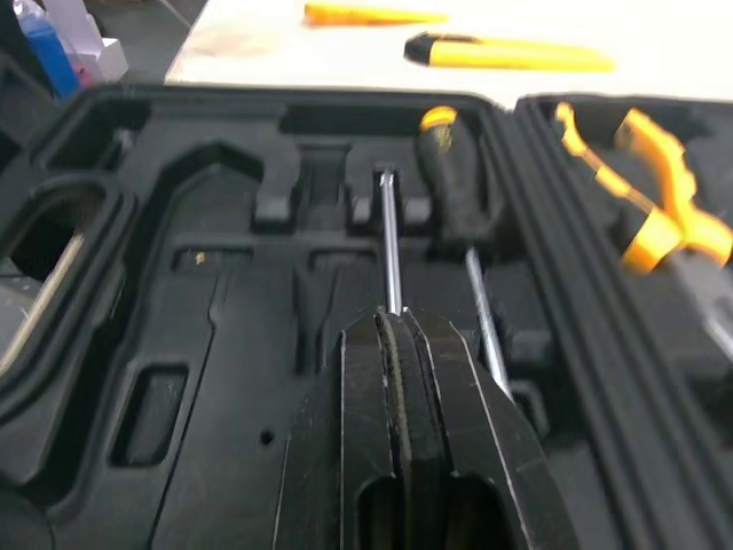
Input: Farther one, the point at x=648, y=288 or the point at x=499, y=21?
A) the point at x=648, y=288 B) the point at x=499, y=21
Output: B)
Input: Farther one, the point at x=267, y=156 or the point at x=28, y=265?
A) the point at x=267, y=156 B) the point at x=28, y=265
Output: A)
Input: Farther one, the point at x=543, y=31 or the point at x=573, y=100?
A) the point at x=573, y=100 B) the point at x=543, y=31
Output: B)
